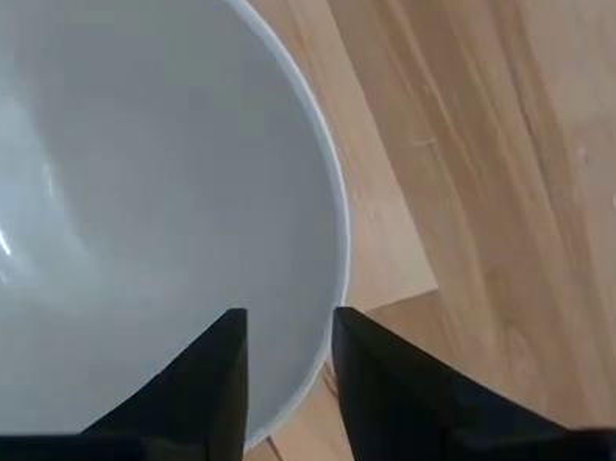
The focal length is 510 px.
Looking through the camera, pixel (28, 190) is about 185mm away.
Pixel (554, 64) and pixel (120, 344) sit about 183mm from each other.
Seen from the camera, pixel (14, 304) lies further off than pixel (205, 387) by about 121mm.
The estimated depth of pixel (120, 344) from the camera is 195mm.
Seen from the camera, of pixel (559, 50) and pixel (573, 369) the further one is pixel (573, 369).
